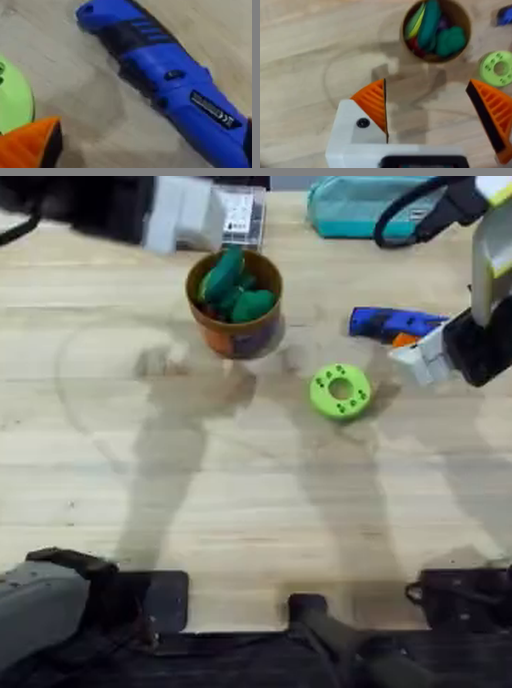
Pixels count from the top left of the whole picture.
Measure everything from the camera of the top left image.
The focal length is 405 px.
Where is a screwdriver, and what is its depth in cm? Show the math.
Pixel: (168, 86)
Opposite edges: (153, 106), (197, 62)
Size in the image = √((197 − 153)² + (106 − 62)²) = 62 px
Actual size ≈ 5.0 cm
Distance from the camera = focal length × actual size / size in the image = 405 × 5.0 / 62 = 32.7 cm
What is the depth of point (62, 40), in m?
0.330
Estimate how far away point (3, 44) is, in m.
0.315
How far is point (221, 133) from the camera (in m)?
0.313
